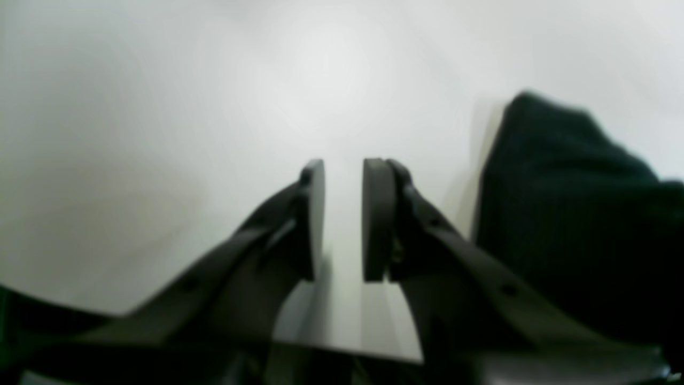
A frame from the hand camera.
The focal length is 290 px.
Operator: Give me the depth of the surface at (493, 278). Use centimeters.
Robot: 6 cm
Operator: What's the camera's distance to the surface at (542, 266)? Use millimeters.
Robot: 174 mm
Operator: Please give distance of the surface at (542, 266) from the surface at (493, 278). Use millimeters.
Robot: 139 mm
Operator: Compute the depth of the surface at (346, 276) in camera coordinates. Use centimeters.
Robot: 15 cm
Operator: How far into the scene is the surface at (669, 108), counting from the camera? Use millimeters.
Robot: 265 mm
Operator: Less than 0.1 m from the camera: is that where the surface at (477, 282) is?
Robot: yes
